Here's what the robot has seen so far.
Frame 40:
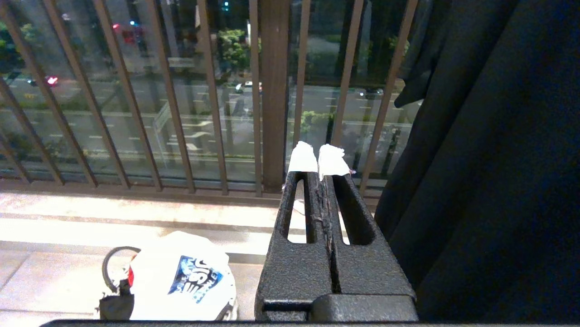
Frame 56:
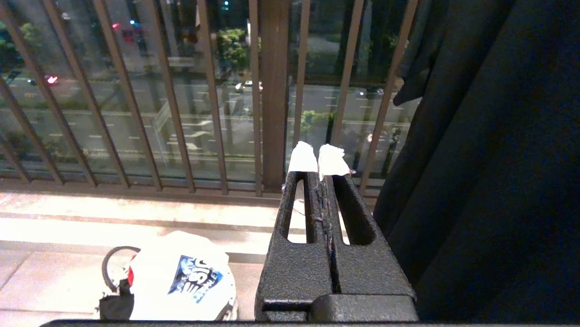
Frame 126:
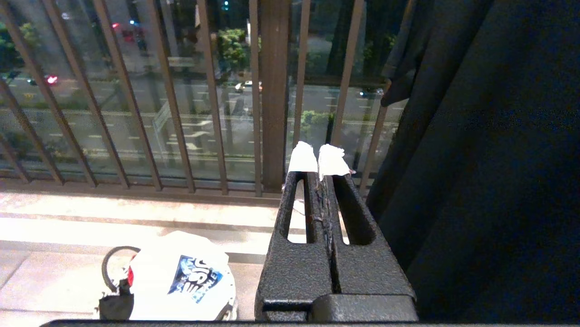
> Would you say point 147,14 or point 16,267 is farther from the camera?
point 16,267
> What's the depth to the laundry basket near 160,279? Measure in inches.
roughly 31.2 in
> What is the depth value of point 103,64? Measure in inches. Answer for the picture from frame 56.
roughly 32.8 in
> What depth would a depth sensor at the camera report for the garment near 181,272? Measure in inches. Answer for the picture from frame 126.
roughly 32.0 in
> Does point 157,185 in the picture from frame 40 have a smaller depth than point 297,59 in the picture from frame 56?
no
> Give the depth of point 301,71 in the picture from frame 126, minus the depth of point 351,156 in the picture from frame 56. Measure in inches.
-8.6 in
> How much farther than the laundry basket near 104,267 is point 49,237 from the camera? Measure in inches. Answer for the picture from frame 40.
roughly 15.2 in
